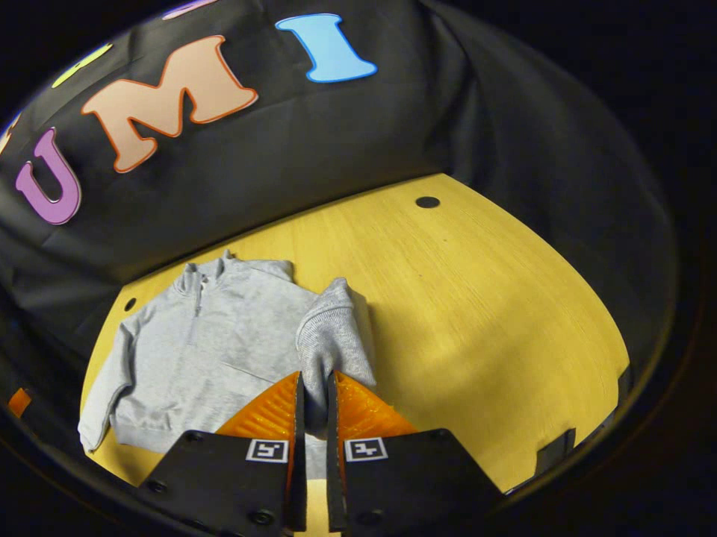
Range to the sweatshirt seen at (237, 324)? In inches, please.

12.5

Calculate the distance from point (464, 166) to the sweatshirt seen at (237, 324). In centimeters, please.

75.2

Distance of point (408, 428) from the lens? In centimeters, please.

7.7

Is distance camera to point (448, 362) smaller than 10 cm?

Nope

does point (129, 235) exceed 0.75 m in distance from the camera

Nope

